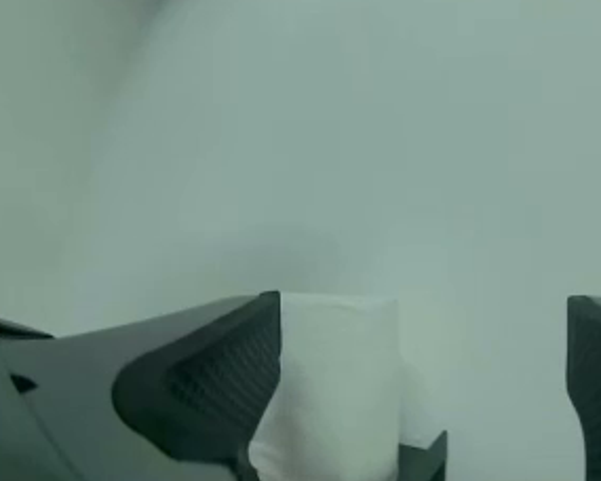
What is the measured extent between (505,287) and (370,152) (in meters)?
0.155

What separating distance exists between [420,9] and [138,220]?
54.4cm

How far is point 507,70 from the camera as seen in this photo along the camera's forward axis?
184 millimetres

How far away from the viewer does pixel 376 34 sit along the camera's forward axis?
28.4cm

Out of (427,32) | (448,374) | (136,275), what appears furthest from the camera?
(136,275)

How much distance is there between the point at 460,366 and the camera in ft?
0.638

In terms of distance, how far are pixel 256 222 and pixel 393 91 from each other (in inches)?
7.59

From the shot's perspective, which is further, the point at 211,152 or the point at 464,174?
the point at 211,152

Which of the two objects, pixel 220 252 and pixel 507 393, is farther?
pixel 220 252

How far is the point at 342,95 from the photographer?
0.299 m

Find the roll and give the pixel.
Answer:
(321,412)

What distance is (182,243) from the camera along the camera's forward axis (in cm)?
44.4

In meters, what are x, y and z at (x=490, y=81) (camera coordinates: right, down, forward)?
(0.144, -0.119, 0.194)

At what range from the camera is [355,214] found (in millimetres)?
265

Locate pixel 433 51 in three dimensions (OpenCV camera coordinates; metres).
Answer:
(0.113, -0.167, 0.233)

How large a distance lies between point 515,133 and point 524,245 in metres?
0.081

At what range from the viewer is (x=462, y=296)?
0.647 ft

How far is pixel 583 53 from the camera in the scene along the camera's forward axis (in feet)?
0.465
